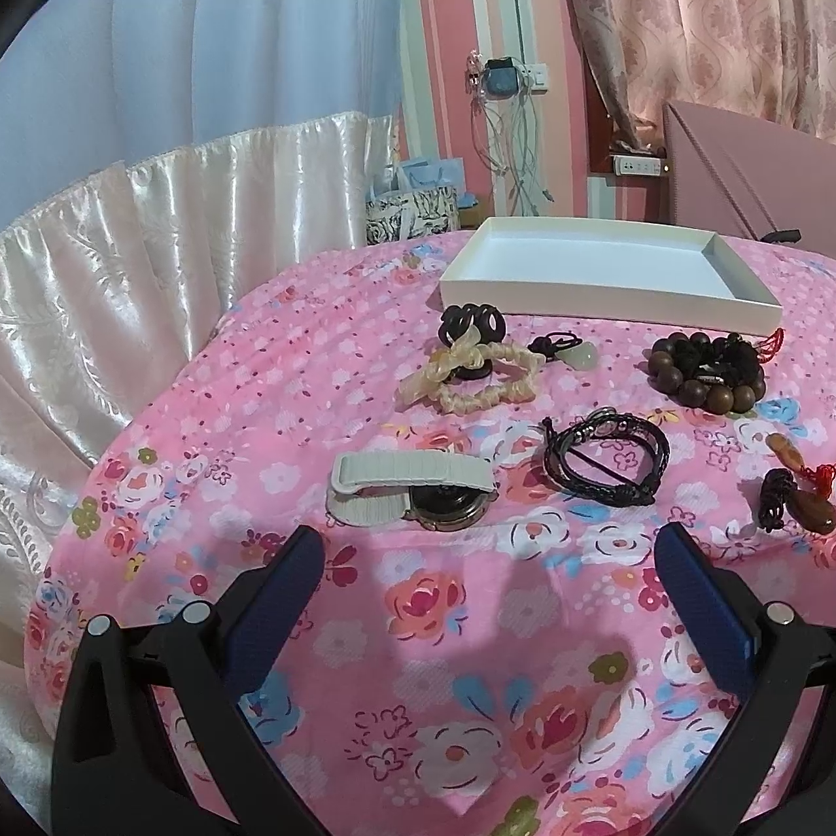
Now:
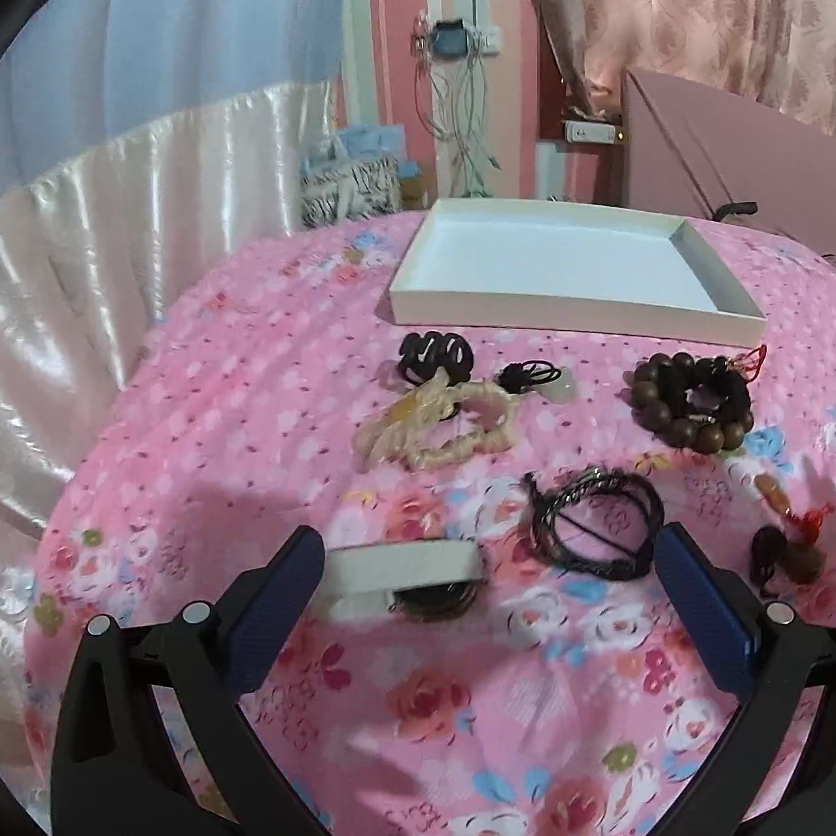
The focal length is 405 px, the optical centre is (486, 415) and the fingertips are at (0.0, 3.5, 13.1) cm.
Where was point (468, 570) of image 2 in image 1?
[480, 481]
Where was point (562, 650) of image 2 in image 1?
[560, 560]
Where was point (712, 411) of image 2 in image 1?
[722, 373]
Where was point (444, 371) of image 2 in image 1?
[476, 330]
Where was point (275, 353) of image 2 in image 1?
[336, 332]
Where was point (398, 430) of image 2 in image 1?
[430, 368]
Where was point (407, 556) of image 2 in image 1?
[425, 460]
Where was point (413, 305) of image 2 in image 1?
[459, 292]
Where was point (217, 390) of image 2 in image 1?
[281, 351]
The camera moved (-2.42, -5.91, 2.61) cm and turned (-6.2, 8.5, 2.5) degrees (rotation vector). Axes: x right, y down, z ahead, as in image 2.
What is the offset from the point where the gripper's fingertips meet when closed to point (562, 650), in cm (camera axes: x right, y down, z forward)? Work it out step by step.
In image 1: (560, 560)
Lens distortion: too large to triangulate
Depth by eye: about 15.6 cm
Right of the camera: about 3.4 cm
Down from the camera: about 10.4 cm
Offset = (right, down, depth) - fingertips = (3.4, 10.4, 15.6) - (0.0, 3.5, 13.1) = (3.4, 6.9, 2.5) cm
Between the fingers? no
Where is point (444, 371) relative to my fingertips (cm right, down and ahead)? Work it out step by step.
In image 1: (476, 330)
Lens distortion: small
Corrected for the turn = (476, 330) rotated by (6.2, -8.5, -2.5) degrees = (409, 283)
Shift in y = 283 - 371 = -88 px
Pixels from centre = 283 - 415 = -132 px
Depth = (focal length * move down - pixels from centre * move ahead) / shift = (405 * (-5.91) - (-132) * 2.61) / (-88) = (-2393.55 - (-344.52)) / (-88) = -2049.03 / (-88) = 23.3 cm
Right of the camera = (x - centre x) * depth / focal length = (444 - 486) * 23.3 / 405 = -2.4 cm
Down from the camera = (y - centre y) * depth / focal length = (371 - 415) * 23.3 / 405 = -2.5 cm
Offset = (right, down, depth) - fingertips = (-2.4, -2.5, 23.3) - (0.0, 3.5, 13.1) = (-2.4, -6.0, 10.2) cm
Between the fingers? no
